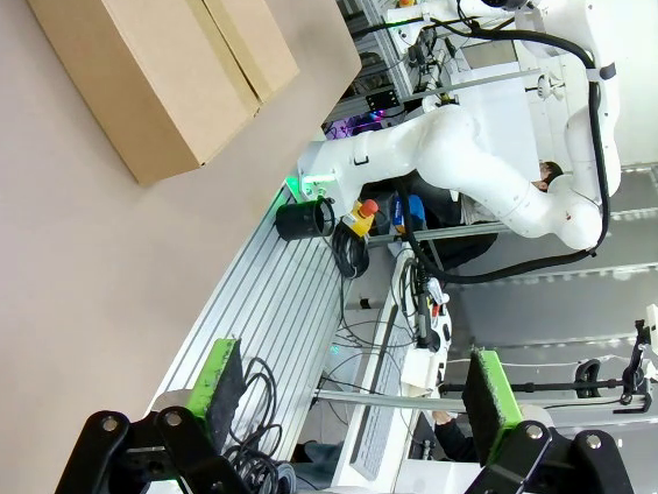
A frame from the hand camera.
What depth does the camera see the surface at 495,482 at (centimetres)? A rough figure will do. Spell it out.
seven centimetres
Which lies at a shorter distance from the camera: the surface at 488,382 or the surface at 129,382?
the surface at 488,382
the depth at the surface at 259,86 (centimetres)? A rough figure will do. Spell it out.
forty-six centimetres
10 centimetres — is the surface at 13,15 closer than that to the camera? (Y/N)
N
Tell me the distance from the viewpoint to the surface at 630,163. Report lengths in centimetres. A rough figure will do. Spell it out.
three hundred twenty-five centimetres
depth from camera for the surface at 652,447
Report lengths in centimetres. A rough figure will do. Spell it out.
one hundred ninety-one centimetres
